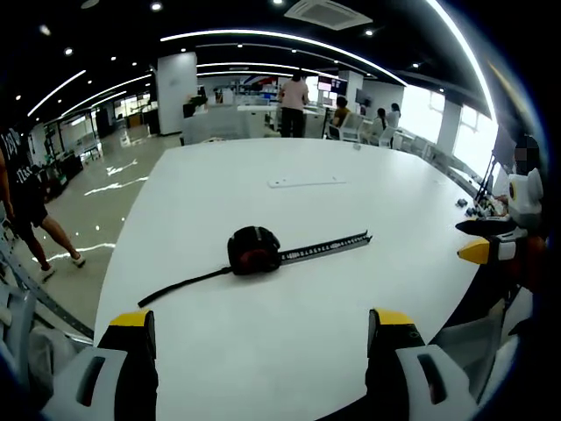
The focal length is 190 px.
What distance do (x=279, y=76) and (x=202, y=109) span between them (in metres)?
4.013

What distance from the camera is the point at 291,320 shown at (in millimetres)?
263

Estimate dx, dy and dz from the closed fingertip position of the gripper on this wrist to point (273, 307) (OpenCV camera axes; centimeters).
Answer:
(0.2, 8.0, 16.5)

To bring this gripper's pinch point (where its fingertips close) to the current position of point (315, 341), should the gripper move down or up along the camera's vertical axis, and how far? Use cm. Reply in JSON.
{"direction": "down", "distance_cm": 12.3}

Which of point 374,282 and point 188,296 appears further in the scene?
point 374,282

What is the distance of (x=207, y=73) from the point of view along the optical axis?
462.1cm

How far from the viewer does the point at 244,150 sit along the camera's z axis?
85.3 cm

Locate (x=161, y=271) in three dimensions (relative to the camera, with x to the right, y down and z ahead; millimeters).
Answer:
(-212, 98, 314)

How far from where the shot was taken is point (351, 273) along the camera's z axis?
336 millimetres

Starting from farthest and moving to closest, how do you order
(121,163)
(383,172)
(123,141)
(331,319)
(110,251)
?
(123,141), (121,163), (110,251), (383,172), (331,319)

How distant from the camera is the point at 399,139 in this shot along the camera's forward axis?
3.551m

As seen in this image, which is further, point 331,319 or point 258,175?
point 258,175

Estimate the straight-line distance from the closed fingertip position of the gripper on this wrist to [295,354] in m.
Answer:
0.173

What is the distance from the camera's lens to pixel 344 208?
0.511 meters

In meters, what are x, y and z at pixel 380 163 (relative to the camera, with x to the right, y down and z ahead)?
(0.661, -0.345, 0.921)

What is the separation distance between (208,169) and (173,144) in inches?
155.30

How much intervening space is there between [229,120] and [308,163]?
636 mm

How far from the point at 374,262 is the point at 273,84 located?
656.8 cm

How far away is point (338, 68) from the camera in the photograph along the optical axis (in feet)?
16.349

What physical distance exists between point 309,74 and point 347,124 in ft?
14.381

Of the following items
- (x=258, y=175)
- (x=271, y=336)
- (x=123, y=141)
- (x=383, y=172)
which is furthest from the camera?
(x=123, y=141)

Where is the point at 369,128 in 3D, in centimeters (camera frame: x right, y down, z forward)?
(205.0, -191.1, 306.0)

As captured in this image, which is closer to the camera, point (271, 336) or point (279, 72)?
point (271, 336)

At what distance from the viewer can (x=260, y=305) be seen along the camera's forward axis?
0.926 ft

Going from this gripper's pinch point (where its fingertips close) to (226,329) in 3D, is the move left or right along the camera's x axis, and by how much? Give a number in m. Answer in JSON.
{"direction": "left", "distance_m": 0.069}

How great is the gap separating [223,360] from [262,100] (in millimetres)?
5829

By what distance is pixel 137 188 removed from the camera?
2198mm
